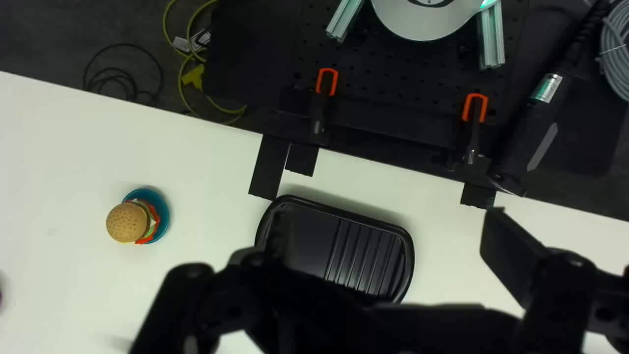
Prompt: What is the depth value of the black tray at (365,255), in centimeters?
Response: Maybe 59.8 centimeters.

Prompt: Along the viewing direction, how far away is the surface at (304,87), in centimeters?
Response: Somewhere near 57.0 centimeters.

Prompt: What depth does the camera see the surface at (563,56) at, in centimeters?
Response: I'd say 48.3 centimeters.

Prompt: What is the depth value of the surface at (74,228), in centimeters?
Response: Around 68.5 centimeters.

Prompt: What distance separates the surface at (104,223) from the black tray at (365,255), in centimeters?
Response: I get 48.7 centimeters.

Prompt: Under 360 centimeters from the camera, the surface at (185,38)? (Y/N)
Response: Y

